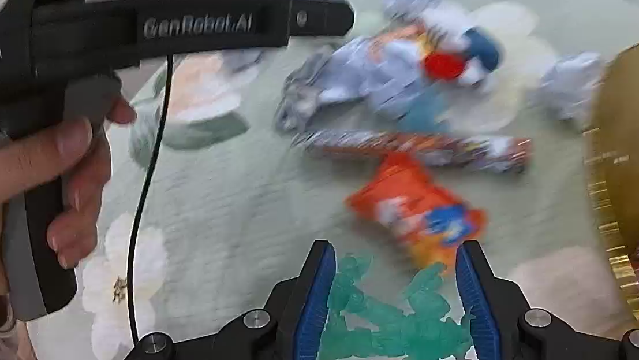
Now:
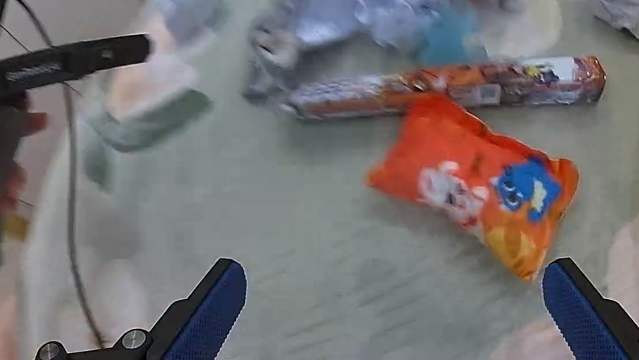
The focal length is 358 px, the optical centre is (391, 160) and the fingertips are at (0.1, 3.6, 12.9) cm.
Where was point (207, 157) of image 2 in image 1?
[237, 167]
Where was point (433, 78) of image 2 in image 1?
[405, 140]
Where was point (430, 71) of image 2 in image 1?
[406, 134]
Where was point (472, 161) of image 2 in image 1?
[414, 200]
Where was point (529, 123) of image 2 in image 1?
[466, 181]
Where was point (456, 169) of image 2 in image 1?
[402, 203]
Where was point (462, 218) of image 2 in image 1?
[396, 236]
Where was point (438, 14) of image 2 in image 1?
[419, 94]
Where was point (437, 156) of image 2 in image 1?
[393, 194]
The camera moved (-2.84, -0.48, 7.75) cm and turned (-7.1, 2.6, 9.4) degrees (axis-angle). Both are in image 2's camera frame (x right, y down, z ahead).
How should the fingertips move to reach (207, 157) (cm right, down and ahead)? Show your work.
In image 1: (237, 167)
Lens distortion: too large to triangulate
Depth by eye ≈ 20.7 cm
Right of the camera ≈ -11.7 cm
Down from the camera ≈ -0.2 cm
Offset = (right, down, depth) − fingertips = (-11.7, -0.2, 20.7) − (0.1, 3.6, 12.9) = (-11.8, -3.8, 7.8) cm
Between the fingers? no
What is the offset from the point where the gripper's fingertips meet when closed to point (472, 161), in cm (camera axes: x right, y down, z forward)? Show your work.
In image 1: (414, 200)
Lens distortion: small
Without the rotation = (414, 200) rotated by (7.1, -2.6, -9.4) degrees = (400, 153)
Parallax in x = 400 − 472 = -72 px
Pixels from centre = 400 − 391 = 9 px
Depth = (focal length × move right − pixels from centre × move ahead) / parallax = (358 × (-2.84) − 9 × 7.75) / (-72) = (-1016.72 − 69.75) / (-72) = -1086.47 / (-72) = 15.1 cm
Right of the camera = (x − centre x) × depth / focal length = (472 − 391) × 15.1 / 358 = 3.4 cm
Down from the camera = (y − centre y) × depth / focal length = (161 − 160) × 15.1 / 358 = 0.0 cm
Offset = (right, down, depth) − fingertips = (3.4, 0.0, 15.1) − (0.1, 3.6, 12.9) = (3.3, -3.6, 2.2) cm
Between the fingers? no
